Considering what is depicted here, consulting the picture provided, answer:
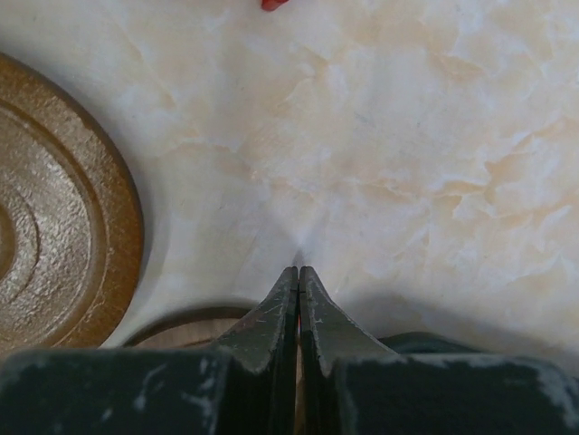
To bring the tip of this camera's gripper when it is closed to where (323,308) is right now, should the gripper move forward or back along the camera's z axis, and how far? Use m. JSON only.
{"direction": "back", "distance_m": 0.050}

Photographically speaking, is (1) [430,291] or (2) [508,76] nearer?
(2) [508,76]

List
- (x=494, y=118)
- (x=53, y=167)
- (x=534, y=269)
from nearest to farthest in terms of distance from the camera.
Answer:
(x=53, y=167), (x=494, y=118), (x=534, y=269)

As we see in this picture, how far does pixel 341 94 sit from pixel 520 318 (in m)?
0.156

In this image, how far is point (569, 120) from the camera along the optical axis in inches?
6.59

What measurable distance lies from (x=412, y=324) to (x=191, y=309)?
10.0 centimetres

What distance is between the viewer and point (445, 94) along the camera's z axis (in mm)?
147

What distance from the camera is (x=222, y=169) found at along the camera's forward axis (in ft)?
0.439

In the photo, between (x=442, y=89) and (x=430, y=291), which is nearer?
(x=442, y=89)

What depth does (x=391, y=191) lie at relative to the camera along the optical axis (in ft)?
0.505

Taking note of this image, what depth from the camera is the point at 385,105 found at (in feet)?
0.466

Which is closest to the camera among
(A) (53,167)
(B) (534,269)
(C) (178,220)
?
(A) (53,167)

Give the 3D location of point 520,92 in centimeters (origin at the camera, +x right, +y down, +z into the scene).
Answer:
(9.5, -5.1, 15.6)

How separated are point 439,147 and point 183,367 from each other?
0.475 ft

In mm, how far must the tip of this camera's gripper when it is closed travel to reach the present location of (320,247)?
14

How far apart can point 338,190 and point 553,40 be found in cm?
10.8

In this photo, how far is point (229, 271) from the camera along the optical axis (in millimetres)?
146

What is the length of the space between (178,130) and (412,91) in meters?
0.085

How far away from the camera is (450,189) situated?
6.37 inches

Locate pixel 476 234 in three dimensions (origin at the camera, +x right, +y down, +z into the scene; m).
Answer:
(0.085, 0.008, 0.173)

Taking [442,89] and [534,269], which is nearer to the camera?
[442,89]

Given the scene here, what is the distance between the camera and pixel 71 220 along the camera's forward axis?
120 mm

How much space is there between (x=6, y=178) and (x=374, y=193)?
0.119m

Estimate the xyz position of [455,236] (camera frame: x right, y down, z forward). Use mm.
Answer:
(74, 9, 170)

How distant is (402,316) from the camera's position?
176mm

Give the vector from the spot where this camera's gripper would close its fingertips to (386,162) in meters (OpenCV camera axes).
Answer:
(0.034, -0.043, 0.001)

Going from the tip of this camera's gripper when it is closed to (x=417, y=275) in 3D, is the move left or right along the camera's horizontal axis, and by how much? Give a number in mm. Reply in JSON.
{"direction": "right", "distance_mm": 53}
